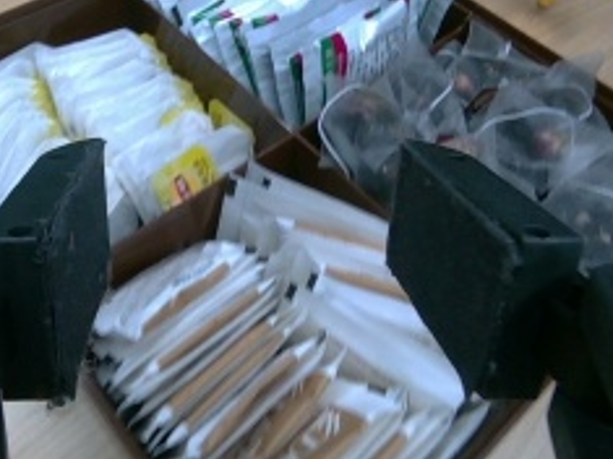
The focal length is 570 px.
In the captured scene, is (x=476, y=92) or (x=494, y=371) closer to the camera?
(x=494, y=371)

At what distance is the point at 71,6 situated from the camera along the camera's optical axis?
0.256m

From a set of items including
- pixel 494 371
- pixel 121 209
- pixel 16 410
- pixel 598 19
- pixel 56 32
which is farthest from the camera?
pixel 598 19

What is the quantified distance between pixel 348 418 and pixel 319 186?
9.4 cm

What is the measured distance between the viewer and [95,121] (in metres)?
0.240

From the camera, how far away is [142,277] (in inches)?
8.28

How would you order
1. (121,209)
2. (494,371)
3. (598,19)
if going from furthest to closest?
(598,19) → (121,209) → (494,371)

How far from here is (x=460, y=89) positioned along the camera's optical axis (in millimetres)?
267

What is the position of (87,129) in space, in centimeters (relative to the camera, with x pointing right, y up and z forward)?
(-9.8, 4.5, 24.1)

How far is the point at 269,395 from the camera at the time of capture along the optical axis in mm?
182

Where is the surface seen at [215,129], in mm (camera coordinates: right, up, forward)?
(-45, 49, 273)

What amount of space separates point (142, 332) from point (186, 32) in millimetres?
153

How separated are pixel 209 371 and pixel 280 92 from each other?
135mm

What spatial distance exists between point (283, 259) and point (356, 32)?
0.375 feet

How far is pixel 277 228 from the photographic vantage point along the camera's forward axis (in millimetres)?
214

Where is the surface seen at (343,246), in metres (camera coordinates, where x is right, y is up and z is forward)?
(0.013, -0.006, 0.215)

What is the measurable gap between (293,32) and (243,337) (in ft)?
0.458

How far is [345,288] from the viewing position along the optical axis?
8.10 inches

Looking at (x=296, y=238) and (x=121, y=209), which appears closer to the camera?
(x=296, y=238)

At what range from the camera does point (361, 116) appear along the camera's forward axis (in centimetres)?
23.2

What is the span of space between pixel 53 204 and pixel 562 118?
0.231 metres

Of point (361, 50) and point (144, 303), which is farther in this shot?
point (361, 50)

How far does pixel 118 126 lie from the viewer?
242 mm
